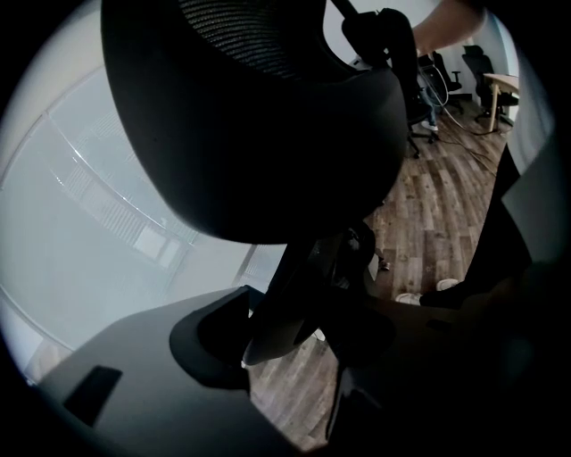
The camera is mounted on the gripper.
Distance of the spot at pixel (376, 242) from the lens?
Somewhere near 102.4 centimetres.
